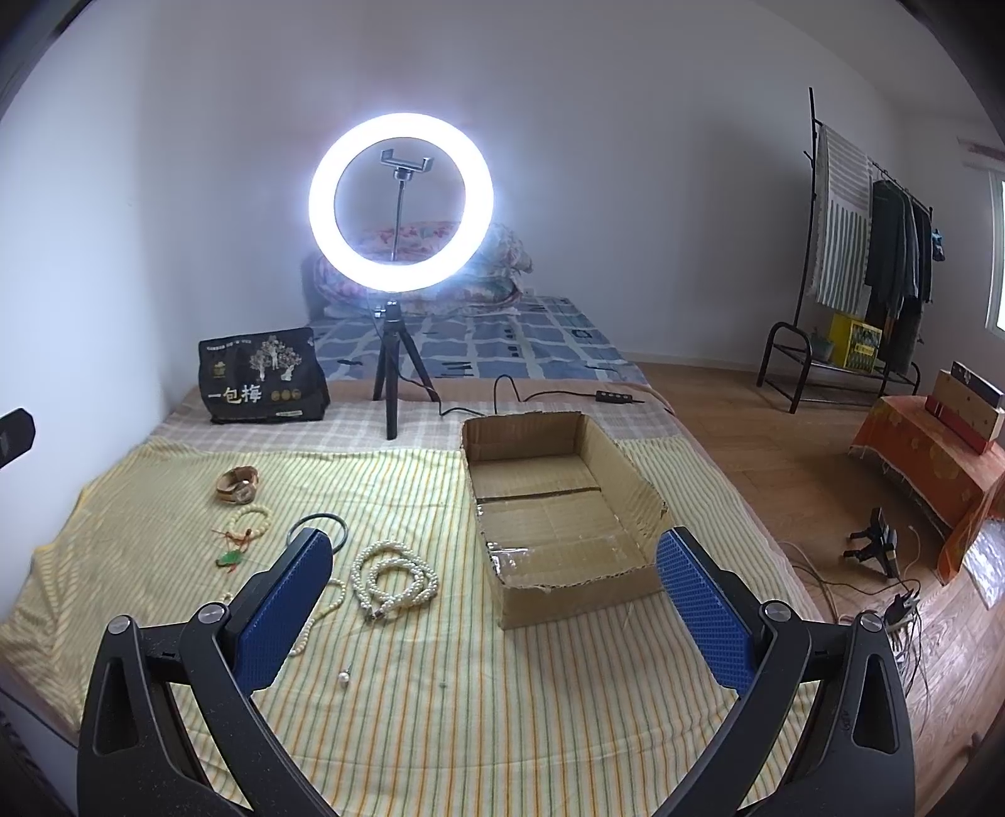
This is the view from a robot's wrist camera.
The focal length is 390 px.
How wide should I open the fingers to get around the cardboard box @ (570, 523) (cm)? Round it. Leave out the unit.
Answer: 19
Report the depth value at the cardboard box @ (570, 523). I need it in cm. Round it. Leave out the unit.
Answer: 41
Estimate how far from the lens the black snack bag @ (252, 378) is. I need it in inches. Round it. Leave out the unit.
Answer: 22
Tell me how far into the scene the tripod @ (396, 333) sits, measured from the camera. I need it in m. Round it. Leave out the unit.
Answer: 0.56
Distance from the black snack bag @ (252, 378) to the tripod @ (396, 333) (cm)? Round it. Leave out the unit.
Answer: 26
